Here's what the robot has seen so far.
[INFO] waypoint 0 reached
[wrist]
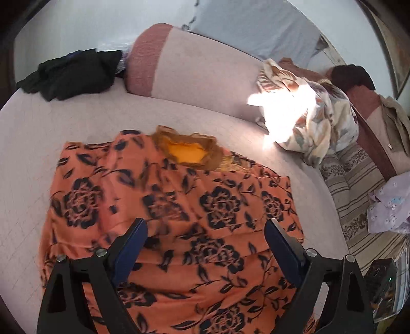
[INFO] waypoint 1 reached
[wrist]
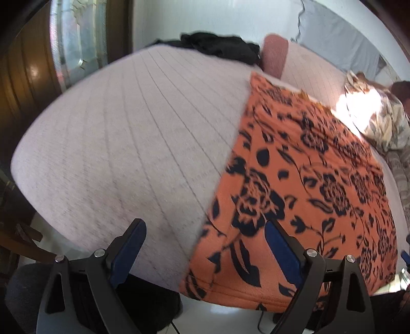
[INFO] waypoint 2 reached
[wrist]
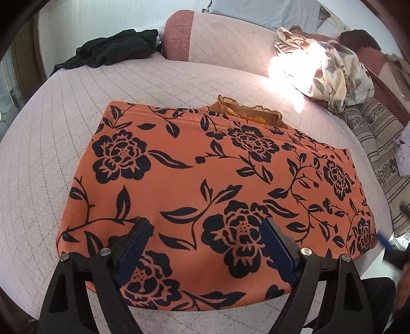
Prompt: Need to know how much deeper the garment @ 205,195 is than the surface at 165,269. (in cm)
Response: 4.4 centimeters, approximately.

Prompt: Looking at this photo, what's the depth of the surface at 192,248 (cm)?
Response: It's about 12.3 centimeters away.

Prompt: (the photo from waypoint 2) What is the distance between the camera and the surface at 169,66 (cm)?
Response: Roughly 38.6 centimeters.

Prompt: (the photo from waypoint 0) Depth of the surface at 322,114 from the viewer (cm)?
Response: The depth is 41.9 centimeters.

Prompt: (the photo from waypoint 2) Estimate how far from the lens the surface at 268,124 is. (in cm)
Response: Looks like 26.7 centimeters.

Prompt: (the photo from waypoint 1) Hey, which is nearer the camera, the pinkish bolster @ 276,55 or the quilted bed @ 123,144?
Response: The quilted bed is the nearer one.

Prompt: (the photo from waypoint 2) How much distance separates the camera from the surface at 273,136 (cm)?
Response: Estimated at 23.6 centimeters.

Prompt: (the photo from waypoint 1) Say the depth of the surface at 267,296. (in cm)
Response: About 9.5 centimeters from the camera.

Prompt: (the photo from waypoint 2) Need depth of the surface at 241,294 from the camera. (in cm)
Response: That's 10.4 centimeters.

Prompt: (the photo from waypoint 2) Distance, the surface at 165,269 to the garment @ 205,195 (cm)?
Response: It comes to 7.8 centimeters.

